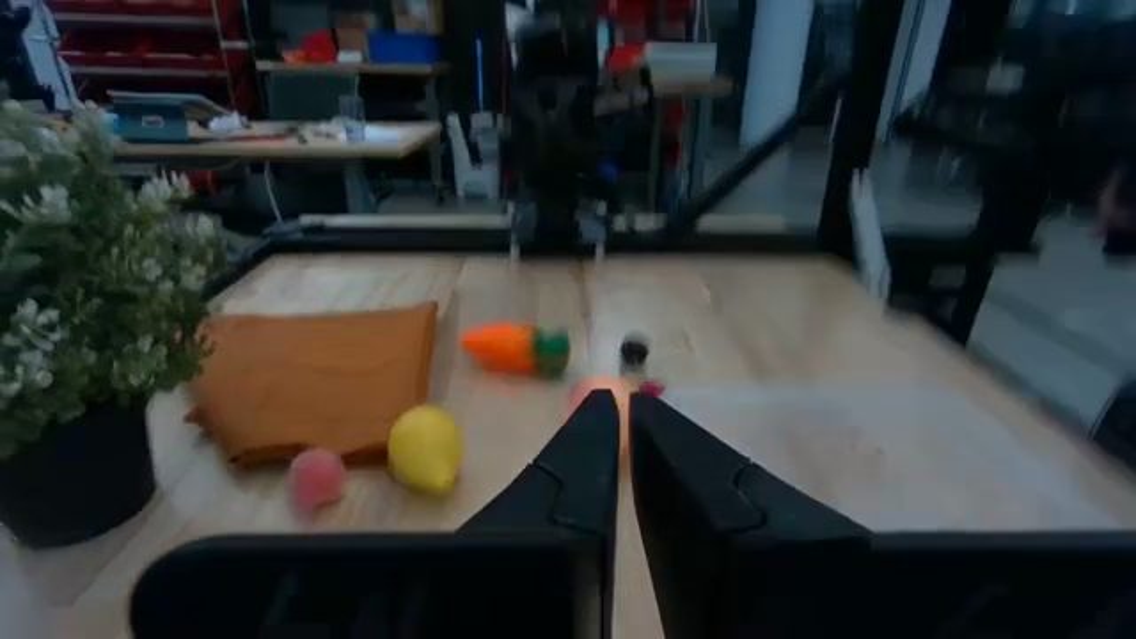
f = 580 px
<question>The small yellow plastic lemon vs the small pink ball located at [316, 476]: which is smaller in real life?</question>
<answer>the small pink ball</answer>
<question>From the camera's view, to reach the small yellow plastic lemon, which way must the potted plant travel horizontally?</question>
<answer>right</answer>
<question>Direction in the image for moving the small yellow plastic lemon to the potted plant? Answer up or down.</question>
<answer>up</answer>
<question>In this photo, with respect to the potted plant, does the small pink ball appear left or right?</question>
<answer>right</answer>
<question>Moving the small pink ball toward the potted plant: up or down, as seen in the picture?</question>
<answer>up</answer>
